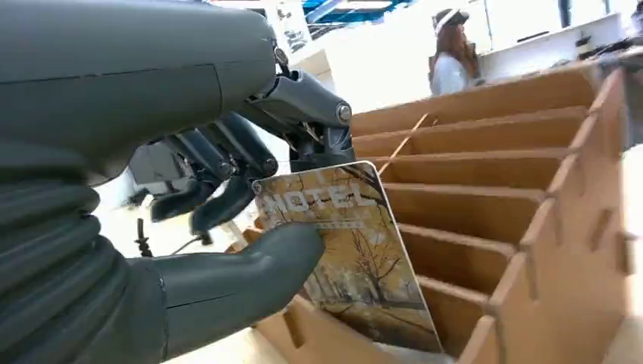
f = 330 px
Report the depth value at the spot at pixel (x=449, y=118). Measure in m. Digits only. 0.227
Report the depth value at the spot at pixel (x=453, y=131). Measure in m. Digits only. 0.201
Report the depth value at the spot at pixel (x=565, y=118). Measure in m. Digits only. 0.152
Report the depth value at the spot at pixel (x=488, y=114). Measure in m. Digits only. 0.205
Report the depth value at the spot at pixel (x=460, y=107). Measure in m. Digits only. 0.219
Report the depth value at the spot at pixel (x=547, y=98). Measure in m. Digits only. 0.177
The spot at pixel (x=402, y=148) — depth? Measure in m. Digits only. 0.223
